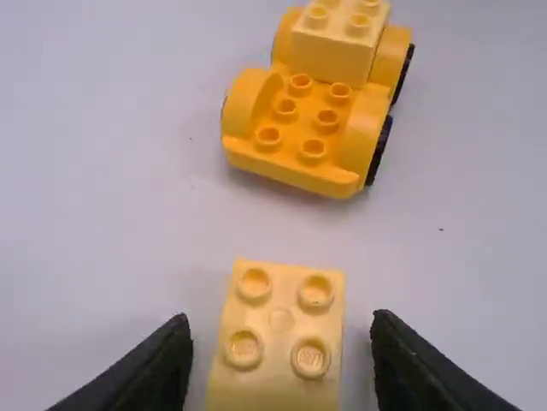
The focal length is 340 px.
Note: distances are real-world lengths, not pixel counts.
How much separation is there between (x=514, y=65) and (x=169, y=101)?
17.9cm

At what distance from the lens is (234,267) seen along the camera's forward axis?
0.09m

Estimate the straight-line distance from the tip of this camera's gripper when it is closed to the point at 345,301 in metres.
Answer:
0.03

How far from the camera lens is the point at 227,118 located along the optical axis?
4.73 inches

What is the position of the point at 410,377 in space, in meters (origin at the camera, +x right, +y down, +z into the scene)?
(0.027, 0.034, 0.068)

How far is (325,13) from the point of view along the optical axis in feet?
0.42

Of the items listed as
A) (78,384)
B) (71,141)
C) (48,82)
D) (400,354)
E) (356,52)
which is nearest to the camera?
(400,354)

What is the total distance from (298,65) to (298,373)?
112mm

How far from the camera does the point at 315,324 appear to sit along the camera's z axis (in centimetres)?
8.5

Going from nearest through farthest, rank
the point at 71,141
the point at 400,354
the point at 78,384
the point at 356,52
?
1. the point at 400,354
2. the point at 78,384
3. the point at 356,52
4. the point at 71,141

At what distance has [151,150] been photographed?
145 millimetres

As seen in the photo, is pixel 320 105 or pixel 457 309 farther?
pixel 320 105

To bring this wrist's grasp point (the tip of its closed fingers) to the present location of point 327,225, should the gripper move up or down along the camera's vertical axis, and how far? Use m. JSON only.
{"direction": "up", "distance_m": 0.028}

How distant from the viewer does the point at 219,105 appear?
0.523 feet

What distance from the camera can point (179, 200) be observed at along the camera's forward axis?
13.1 cm

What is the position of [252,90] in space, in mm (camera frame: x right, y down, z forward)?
(-10, -42, 119)

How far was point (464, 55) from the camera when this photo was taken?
0.589 feet

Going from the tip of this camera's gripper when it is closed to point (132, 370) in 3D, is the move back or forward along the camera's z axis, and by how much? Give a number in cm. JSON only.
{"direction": "back", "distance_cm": 3.2}

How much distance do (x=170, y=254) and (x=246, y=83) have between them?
2.64 inches

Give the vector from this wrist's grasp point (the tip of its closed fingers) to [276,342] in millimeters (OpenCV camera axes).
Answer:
(-2, -1, -12)

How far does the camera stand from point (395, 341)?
7.6 centimetres

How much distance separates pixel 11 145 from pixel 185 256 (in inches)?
4.02

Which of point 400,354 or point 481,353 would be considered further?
point 481,353

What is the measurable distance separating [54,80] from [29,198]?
0.250 feet

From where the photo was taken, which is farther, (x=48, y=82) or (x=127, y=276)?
(x=48, y=82)

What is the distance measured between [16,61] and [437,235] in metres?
0.23

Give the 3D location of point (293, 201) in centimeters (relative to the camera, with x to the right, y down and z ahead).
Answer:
(0.5, -0.3, 13.0)
